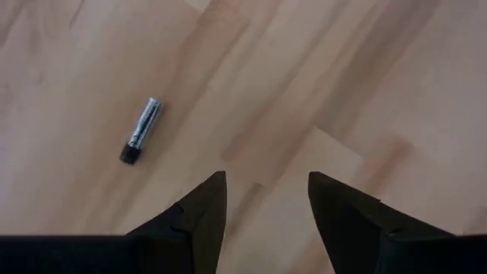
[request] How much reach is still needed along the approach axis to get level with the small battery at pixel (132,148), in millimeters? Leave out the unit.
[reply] 44
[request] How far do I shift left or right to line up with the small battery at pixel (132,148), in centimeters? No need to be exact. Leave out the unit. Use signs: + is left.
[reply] 8
